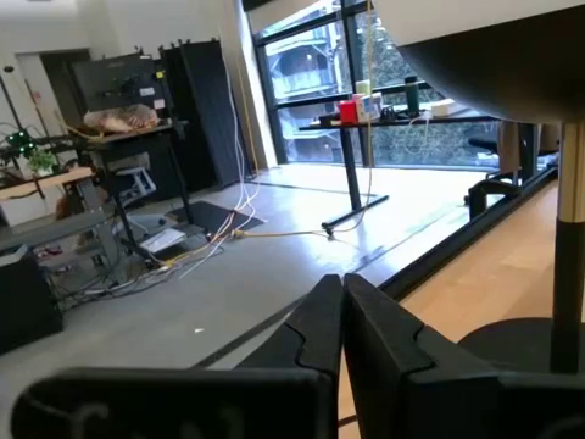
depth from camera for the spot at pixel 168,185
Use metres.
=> ~4.244 metres
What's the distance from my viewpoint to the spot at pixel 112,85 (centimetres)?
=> ~283.1 centimetres
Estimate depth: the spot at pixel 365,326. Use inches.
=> ~3.2 inches
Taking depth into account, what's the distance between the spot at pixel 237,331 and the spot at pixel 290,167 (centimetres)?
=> ~349.8 centimetres
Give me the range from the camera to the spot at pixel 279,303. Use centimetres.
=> ~214.9 centimetres
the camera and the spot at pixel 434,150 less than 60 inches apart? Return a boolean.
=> false
